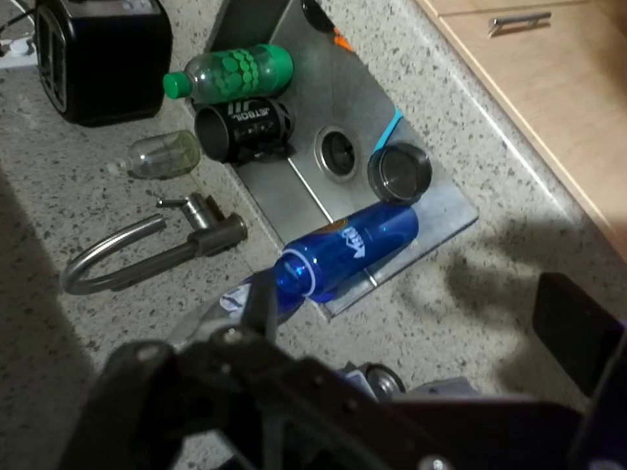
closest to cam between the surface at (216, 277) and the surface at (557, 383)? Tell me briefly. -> the surface at (557, 383)
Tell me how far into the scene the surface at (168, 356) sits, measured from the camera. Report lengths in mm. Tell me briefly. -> It's 108 mm away.
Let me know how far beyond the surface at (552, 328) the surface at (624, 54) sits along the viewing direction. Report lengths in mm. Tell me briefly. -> Approximately 864 mm.
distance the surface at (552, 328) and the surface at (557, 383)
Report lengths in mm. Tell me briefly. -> I'd say 510 mm.
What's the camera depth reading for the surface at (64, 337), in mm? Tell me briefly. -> Approximately 795 mm.
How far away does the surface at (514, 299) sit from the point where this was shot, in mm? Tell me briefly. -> Its depth is about 592 mm.
